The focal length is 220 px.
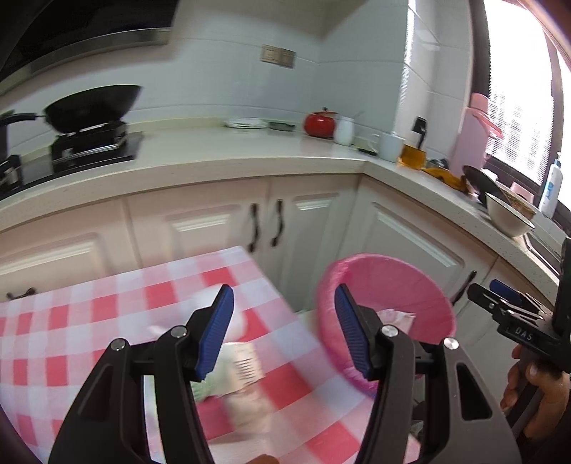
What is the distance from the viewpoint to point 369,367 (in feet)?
0.206

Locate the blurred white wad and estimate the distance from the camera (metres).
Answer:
(238,321), 0.261 metres

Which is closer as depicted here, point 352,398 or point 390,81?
point 352,398

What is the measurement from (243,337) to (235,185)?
0.913 feet

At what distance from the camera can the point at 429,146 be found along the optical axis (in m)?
0.828

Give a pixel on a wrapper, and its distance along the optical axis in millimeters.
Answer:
(244,362), 221 millimeters

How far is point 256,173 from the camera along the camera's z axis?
0.396 m

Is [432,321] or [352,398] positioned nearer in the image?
[352,398]

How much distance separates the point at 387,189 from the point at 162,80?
88.8cm

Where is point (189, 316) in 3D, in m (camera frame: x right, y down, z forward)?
(-0.150, 0.128, 0.308)

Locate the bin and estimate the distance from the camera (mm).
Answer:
[392, 282], 411 mm

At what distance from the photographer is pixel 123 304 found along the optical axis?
0.288m

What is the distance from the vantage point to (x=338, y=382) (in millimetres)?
248

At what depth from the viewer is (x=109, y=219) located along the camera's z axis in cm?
29.9

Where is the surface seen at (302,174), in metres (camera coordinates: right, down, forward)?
(0.042, -0.139, 0.493)

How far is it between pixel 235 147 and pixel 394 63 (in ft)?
2.298

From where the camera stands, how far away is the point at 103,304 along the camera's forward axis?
0.894 ft

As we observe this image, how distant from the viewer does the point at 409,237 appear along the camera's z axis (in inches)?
20.12

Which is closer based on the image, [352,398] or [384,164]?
[352,398]

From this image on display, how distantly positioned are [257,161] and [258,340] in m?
0.301
